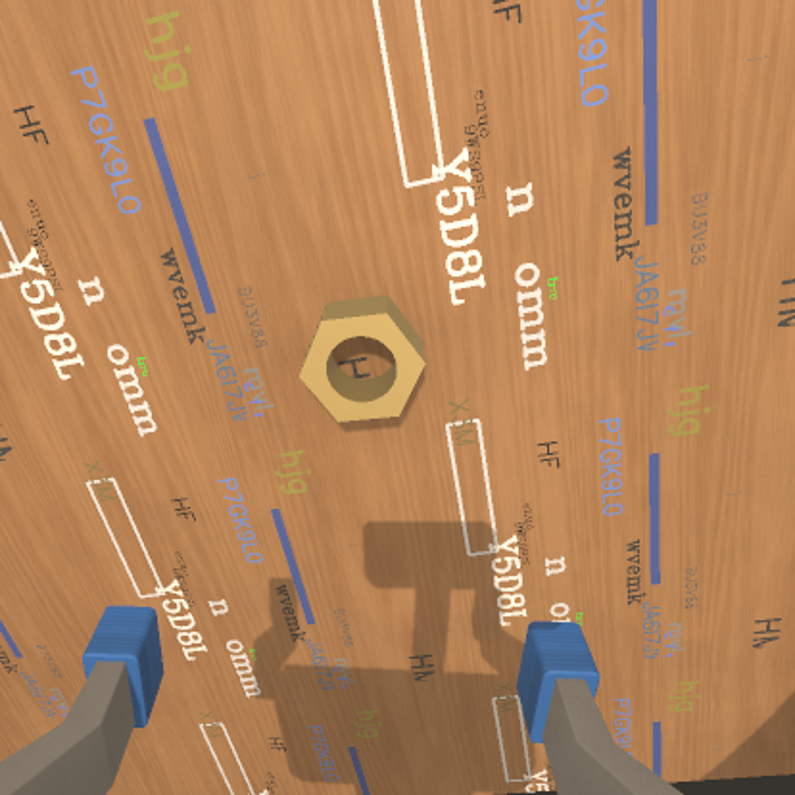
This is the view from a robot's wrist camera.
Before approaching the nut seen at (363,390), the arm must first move 0.2 inches to the right and 0.2 inches up.
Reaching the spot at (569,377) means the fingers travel 3.2 inches to the right, 0.4 inches up and 5.3 inches forward.
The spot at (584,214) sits 6.6 inches from the gripper's fingertips.
